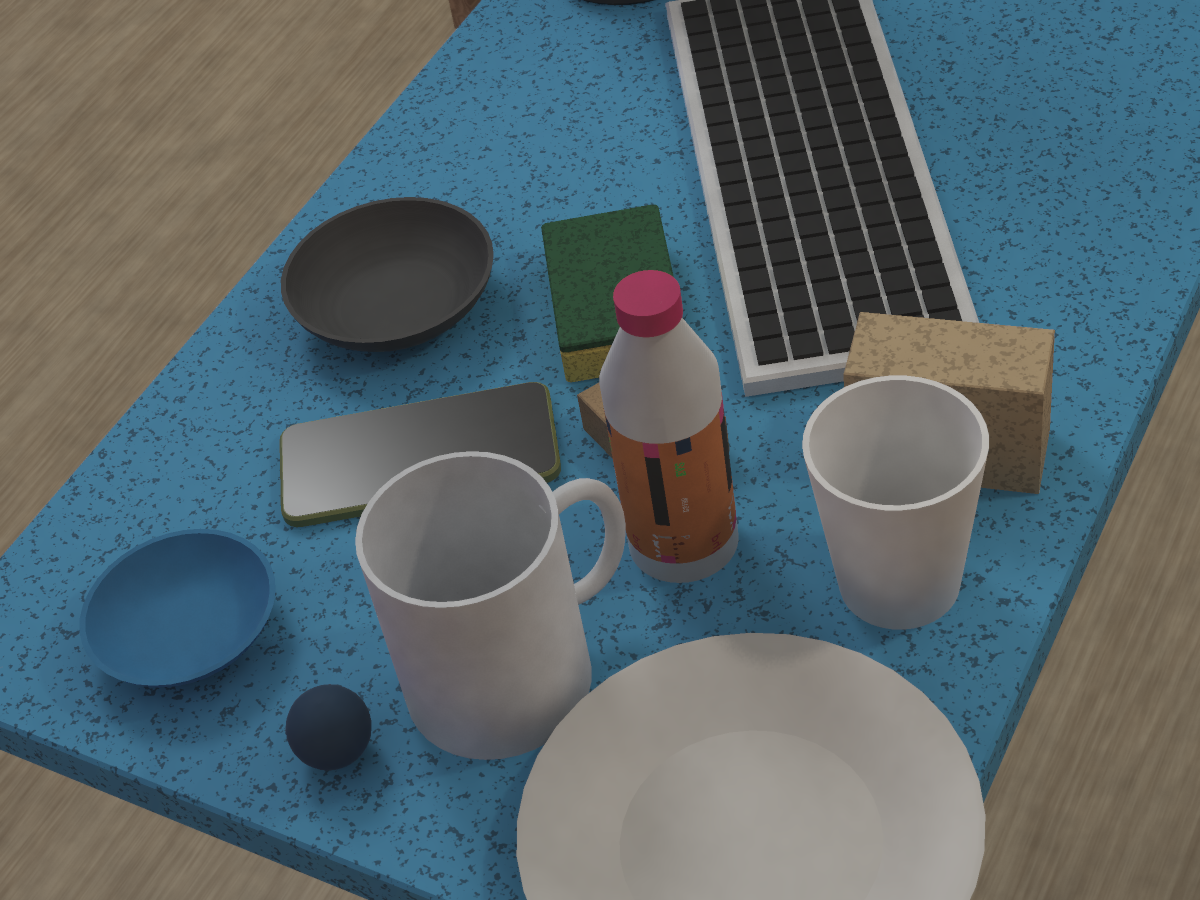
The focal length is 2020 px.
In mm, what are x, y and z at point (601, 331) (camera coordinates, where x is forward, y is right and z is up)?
(1090, 1, 64)

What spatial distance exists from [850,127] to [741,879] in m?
0.51

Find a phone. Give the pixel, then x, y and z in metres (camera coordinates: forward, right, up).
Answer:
(402, 437), at (1.085, -0.106, 0.007)

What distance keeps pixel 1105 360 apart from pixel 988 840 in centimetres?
82.9

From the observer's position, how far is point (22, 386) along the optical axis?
236.9 centimetres

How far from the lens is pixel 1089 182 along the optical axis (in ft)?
3.83

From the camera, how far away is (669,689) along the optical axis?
37.05 inches

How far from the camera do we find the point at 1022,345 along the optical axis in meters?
0.98

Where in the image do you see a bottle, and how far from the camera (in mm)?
[667, 435], 926 mm

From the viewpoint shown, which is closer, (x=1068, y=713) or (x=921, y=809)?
(x=921, y=809)

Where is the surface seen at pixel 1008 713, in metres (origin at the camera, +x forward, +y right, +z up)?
(0.927, 0.187, -0.121)

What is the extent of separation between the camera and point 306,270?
1171mm

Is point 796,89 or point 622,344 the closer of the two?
point 622,344

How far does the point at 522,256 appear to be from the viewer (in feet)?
3.89

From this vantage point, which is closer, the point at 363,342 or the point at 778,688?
the point at 778,688

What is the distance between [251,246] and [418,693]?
164.5cm

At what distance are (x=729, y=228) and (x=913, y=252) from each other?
0.349 ft

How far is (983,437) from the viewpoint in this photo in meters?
0.91

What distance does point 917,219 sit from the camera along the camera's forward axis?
114.2 cm
